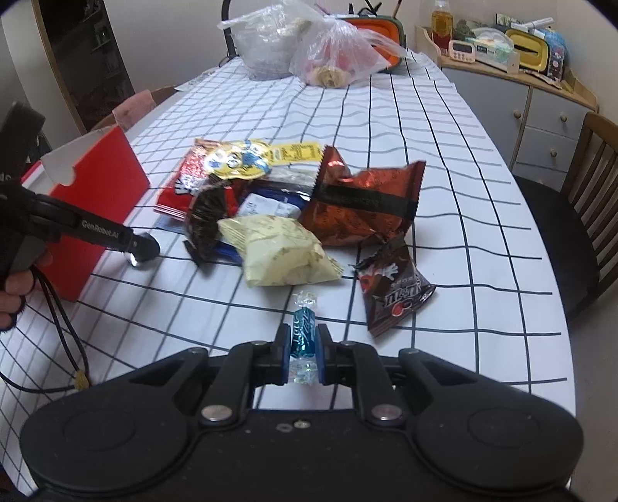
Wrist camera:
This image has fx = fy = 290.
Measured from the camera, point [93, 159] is 10 in away.
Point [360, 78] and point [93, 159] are 19 in apart.
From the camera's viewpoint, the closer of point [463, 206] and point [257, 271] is point [257, 271].
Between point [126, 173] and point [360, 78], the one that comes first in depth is point [126, 173].
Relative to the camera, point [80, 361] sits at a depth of 8 in.
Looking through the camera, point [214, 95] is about 24 in away.
